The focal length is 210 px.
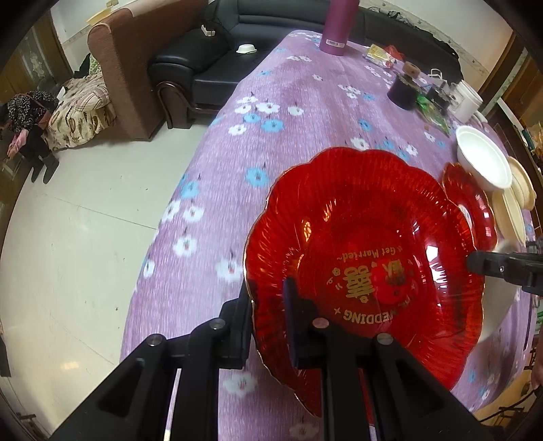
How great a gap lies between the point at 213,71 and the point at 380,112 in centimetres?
99.4

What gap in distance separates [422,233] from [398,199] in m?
0.04

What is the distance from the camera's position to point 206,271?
160 millimetres

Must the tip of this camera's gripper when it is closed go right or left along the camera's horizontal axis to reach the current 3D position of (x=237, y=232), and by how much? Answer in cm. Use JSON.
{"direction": "left", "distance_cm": 2.8}

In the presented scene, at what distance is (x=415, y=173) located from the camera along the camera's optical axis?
0.14m

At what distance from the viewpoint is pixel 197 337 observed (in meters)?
0.07

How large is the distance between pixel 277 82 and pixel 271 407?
380 mm

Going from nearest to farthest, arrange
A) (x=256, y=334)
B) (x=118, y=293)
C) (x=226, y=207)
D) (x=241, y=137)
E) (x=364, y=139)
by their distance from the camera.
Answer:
(x=256, y=334) → (x=226, y=207) → (x=241, y=137) → (x=364, y=139) → (x=118, y=293)

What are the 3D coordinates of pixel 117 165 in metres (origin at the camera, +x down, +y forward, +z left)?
(-0.418, 1.067, 1.025)

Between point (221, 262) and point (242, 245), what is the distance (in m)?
0.02

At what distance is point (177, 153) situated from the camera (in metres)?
1.12

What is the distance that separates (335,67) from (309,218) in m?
0.38

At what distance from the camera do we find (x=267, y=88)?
0.803ft

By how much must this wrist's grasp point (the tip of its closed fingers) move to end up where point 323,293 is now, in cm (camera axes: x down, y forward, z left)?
(1.2, 0.9, -3.7)

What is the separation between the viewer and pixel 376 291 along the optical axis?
0.466ft

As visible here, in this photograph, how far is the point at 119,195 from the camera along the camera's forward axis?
1.00m

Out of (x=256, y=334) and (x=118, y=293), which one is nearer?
(x=256, y=334)

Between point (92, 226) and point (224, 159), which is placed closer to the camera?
point (224, 159)

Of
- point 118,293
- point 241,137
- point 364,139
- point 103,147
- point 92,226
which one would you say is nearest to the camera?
point 241,137

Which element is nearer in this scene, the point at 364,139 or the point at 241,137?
the point at 241,137

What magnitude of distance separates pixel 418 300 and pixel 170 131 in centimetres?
149.8

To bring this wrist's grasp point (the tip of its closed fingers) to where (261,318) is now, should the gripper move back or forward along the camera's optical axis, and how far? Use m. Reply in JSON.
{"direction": "back", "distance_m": 0.030}

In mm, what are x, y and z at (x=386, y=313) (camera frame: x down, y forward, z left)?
(67, 136, -91)

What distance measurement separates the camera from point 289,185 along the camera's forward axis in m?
0.13

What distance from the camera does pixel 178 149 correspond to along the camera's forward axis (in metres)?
1.14

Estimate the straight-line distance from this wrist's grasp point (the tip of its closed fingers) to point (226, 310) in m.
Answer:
0.05

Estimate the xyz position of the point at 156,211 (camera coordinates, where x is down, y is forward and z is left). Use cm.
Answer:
(-8.8, 98.9, 60.7)
